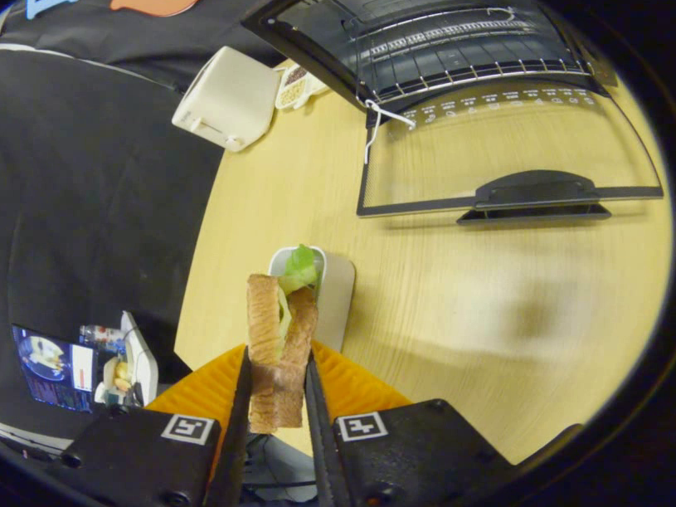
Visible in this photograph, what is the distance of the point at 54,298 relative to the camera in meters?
0.463

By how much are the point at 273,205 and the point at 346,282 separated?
0.194 meters

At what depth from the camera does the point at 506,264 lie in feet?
0.576

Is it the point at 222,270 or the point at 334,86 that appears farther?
the point at 222,270

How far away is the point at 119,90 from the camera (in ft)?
1.620

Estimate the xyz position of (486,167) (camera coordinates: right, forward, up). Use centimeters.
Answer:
(12.9, 19.3, 7.9)

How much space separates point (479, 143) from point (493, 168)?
1.21 inches

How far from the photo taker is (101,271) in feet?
1.951

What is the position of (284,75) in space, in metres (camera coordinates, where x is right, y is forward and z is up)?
(-0.080, 0.410, 0.393)

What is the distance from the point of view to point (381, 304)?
0.755 ft

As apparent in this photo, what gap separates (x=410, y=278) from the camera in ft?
0.724

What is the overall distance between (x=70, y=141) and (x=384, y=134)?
2.834 feet

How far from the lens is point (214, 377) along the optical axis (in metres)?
0.098

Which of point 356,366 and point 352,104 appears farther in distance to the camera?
point 352,104

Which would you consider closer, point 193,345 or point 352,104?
point 352,104

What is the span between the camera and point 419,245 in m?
0.224

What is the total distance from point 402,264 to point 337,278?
0.189ft

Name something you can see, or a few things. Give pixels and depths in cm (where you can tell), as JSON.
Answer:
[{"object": "white plate", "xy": [340, 294], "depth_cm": 23.3}, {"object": "sandwich", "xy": [280, 336], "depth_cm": 12.3}, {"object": "oven", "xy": [438, 29]}]
